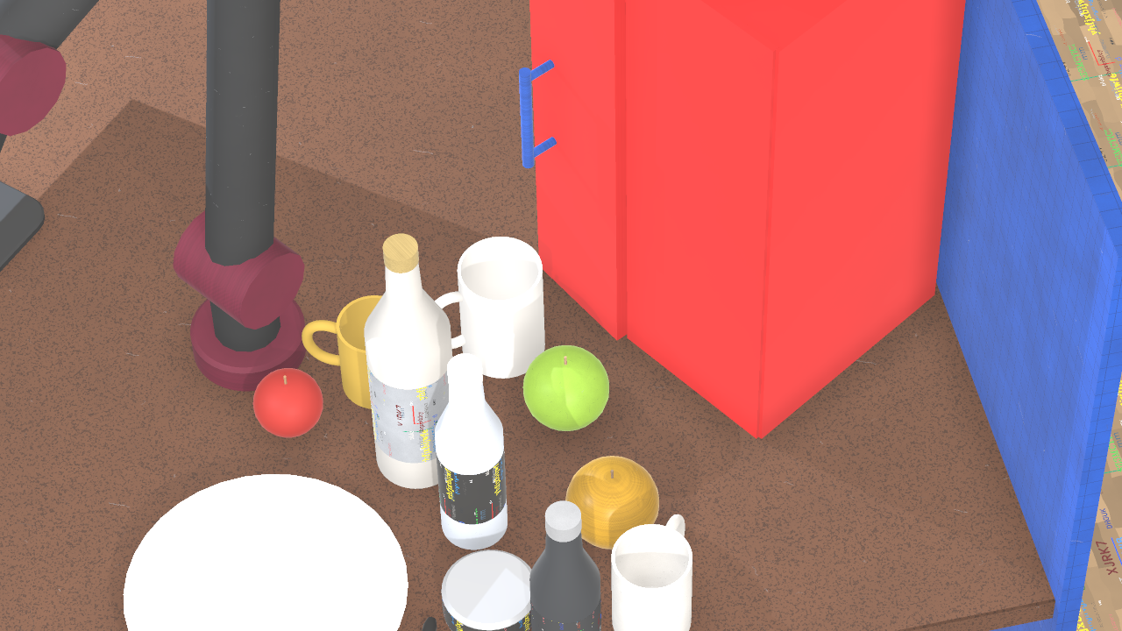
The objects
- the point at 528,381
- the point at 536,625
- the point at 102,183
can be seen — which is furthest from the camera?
the point at 102,183

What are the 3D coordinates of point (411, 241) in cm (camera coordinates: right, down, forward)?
(-12.7, -6.3, 301.3)

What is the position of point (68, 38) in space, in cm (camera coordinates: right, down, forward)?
(-49.8, -28.0, 357.7)

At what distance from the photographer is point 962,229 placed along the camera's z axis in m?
3.219

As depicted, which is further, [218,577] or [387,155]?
[387,155]

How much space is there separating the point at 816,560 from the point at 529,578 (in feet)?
0.860

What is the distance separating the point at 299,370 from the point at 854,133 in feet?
1.894

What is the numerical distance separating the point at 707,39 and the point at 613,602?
520mm

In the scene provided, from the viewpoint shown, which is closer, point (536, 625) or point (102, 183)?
point (536, 625)

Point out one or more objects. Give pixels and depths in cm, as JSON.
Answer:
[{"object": "mug", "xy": [652, 578], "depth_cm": 313.7}]

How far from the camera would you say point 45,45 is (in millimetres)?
2840

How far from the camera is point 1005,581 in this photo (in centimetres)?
314.8

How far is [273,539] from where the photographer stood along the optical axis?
10.451ft

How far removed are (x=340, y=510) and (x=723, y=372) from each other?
37.0cm

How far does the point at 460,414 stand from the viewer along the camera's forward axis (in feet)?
9.992

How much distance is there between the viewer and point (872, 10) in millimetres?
2917

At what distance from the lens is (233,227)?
3.152 metres

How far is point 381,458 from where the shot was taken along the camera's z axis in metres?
3.213
